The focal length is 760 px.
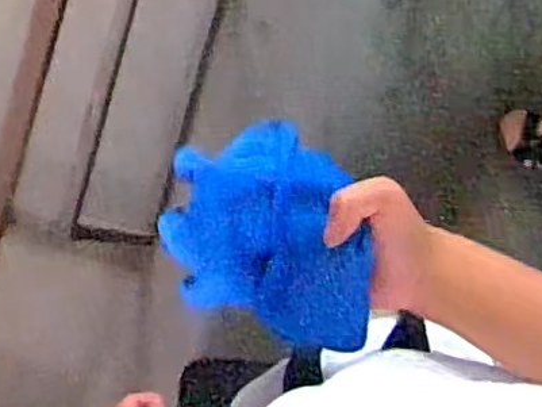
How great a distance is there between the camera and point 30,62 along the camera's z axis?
3.259 feet

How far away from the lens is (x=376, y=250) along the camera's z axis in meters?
0.47

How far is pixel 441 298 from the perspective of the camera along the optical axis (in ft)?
1.62

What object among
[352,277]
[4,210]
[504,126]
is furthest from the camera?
[504,126]

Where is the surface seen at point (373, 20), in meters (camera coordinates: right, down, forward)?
(0.197, -0.352, 1.473)

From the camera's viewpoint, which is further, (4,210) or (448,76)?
(448,76)

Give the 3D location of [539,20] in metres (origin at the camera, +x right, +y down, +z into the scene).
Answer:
(0.458, -0.313, 1.323)

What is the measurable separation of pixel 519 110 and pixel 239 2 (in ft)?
1.81

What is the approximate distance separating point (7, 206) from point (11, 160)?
6.3 centimetres

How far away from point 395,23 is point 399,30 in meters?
0.01

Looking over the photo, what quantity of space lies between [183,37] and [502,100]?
57.7 cm

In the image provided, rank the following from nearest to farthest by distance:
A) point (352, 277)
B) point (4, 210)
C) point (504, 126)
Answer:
point (352, 277) → point (4, 210) → point (504, 126)

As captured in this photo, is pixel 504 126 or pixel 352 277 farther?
pixel 504 126

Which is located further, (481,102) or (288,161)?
(481,102)

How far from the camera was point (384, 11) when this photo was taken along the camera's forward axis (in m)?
1.46

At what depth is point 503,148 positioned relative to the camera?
136.6 cm

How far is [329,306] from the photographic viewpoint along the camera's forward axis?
488 mm

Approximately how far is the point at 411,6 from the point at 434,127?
0.23m

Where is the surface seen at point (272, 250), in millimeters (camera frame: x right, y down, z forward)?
(1, 30, 492)

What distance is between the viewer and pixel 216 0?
56.16 inches

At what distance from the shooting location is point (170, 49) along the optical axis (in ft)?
4.45

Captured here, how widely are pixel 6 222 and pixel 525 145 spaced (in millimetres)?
863

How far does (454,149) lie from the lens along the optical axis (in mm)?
1436
